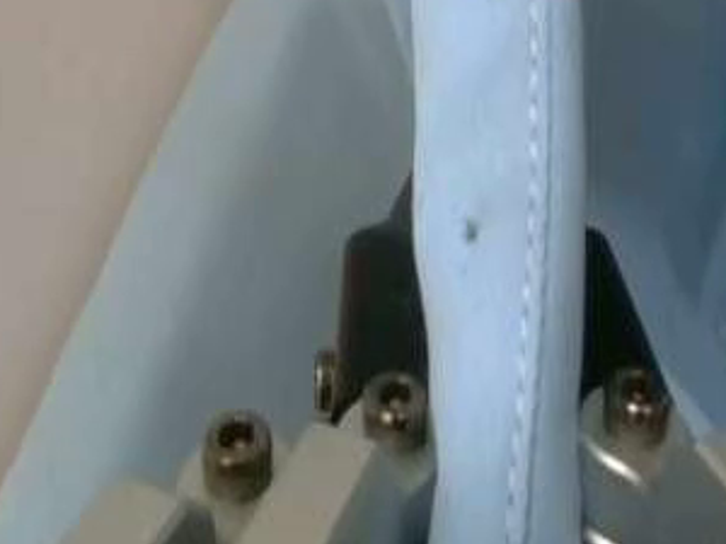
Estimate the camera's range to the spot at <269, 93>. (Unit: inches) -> approximately 29.1 inches
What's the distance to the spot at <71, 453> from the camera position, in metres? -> approximately 0.595 metres
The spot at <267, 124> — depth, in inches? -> approximately 28.7 inches
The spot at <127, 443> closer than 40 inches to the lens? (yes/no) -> yes
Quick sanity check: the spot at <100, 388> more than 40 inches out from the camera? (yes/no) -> no
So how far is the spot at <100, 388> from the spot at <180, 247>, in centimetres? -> approximately 10.7 centimetres
